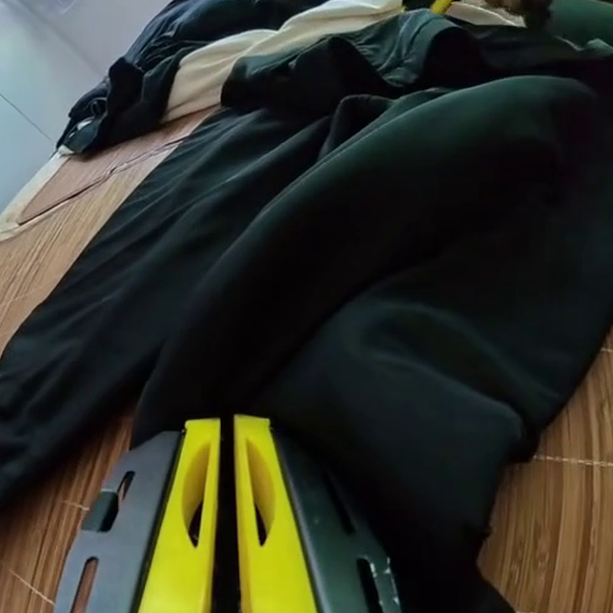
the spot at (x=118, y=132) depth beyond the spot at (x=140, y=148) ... 94 millimeters.
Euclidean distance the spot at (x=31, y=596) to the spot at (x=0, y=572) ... 63 millimeters.
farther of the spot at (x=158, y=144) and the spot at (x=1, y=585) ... The spot at (x=158, y=144).
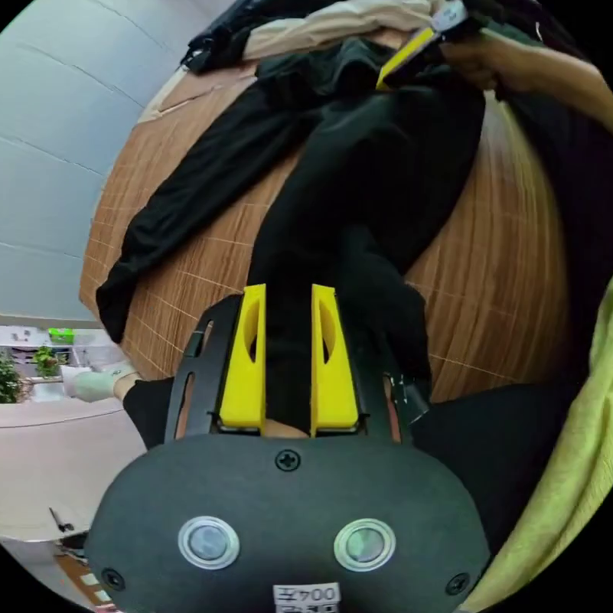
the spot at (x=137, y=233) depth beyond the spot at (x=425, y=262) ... 180 millimeters.
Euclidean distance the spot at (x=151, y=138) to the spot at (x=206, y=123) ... 375 millimeters.
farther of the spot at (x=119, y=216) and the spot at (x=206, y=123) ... The spot at (x=119, y=216).
